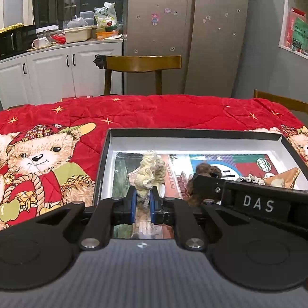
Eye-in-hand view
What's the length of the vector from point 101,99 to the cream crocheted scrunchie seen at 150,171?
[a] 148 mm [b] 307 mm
b

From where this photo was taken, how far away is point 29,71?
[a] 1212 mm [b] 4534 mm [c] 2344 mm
a

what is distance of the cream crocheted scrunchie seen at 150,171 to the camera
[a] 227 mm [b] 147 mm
b

